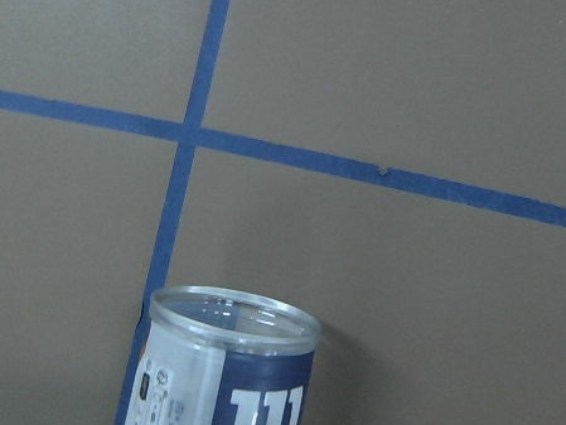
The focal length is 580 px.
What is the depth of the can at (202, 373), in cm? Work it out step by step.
True size ≈ 6.9 cm
Endpoints: (140, 360), (305, 395)
Size in the image = √((305 − 140)² + (395 − 360)²) = 169 px
Depth = focal length × true size / size in the image = 580 × 6.9 / 169 = 23.7 cm
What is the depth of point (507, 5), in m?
0.29
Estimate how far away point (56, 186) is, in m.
0.32
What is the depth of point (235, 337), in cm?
23.0
